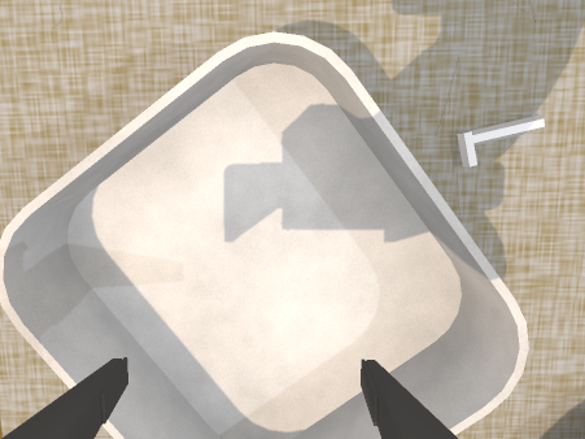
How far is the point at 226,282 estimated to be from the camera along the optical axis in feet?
0.752

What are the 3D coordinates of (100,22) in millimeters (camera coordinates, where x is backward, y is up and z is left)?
(-200, 97, 95)

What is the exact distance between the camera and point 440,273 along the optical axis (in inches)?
9.17

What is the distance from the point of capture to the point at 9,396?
0.242m

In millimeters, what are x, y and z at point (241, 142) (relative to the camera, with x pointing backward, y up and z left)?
(-213, 39, 26)

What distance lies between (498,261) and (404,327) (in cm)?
6.1

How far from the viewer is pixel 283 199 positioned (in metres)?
0.221

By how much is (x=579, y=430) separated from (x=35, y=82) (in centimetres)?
35.0

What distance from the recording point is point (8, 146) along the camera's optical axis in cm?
21.1

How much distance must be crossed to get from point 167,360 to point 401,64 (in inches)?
7.83

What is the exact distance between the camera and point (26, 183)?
8.50 inches

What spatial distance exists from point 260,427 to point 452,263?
14.0cm

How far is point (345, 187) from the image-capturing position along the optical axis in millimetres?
221

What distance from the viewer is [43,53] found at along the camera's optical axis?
0.202 m
